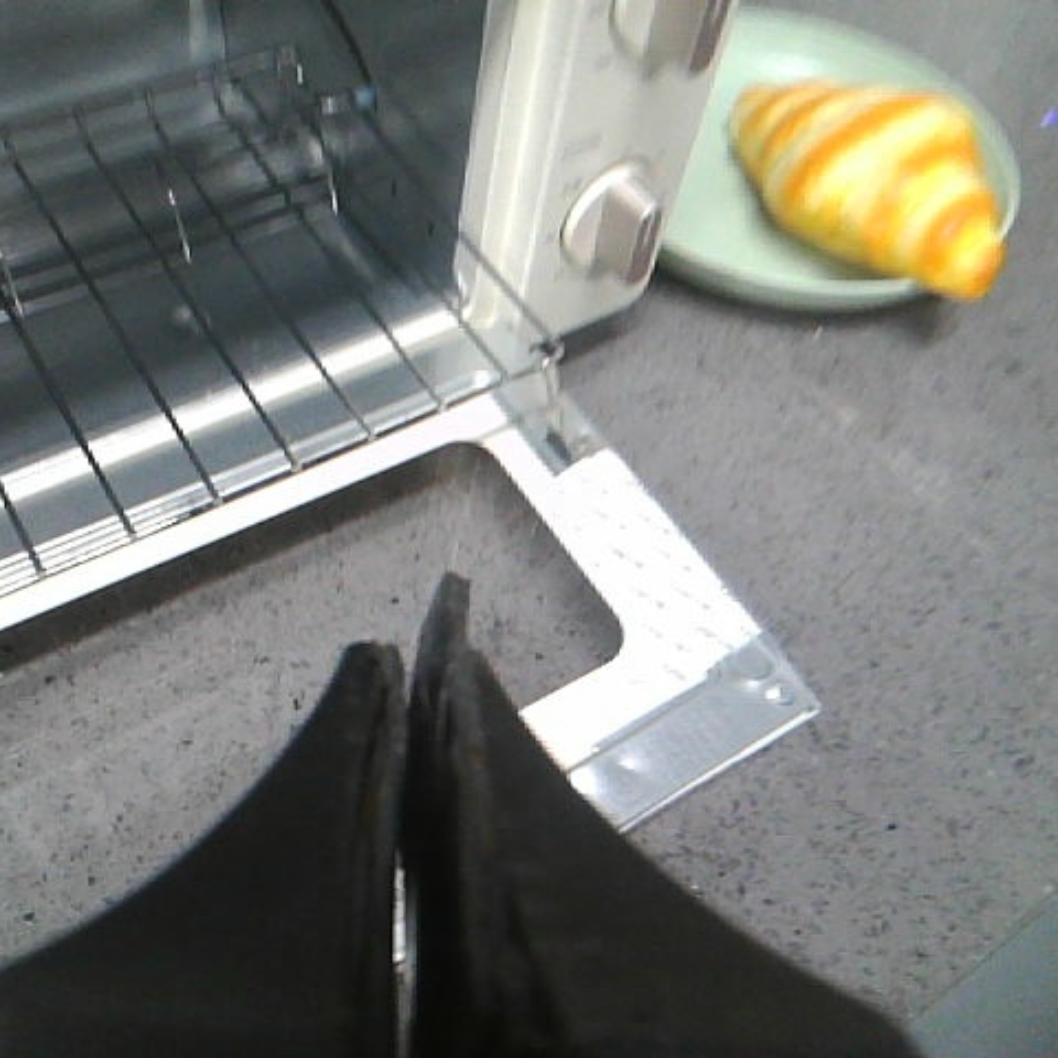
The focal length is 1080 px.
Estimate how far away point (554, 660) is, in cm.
33.6
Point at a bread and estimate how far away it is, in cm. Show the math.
Position in the image: (869, 179)
Opposite edges: (744, 172), (996, 202)
Size in the image = √((996 - 744)² + (202 - 172)²) = 254 px
Actual size ≈ 9.9 cm
Distance = focal length × actual size / size in the image = 1080 × 9.9 / 254 = 42.1 cm
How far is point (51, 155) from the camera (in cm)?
42.8
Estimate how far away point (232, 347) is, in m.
0.377
